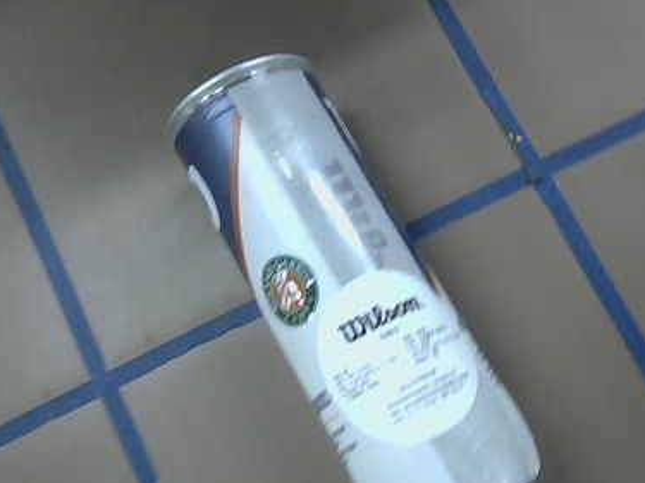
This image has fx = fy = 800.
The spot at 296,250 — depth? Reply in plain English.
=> Roughly 358 millimetres from the viewpoint.
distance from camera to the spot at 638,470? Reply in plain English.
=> The depth is 390 millimetres.
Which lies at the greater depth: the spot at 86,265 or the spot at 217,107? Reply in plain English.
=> The spot at 86,265 is the farther one.
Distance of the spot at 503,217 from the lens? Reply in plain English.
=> Roughly 424 millimetres.
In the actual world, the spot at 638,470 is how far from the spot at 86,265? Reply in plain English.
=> Around 318 millimetres.
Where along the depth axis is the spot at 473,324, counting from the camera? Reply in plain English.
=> About 417 millimetres.
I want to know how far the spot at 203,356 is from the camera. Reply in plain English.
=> The spot at 203,356 sits about 440 millimetres away.
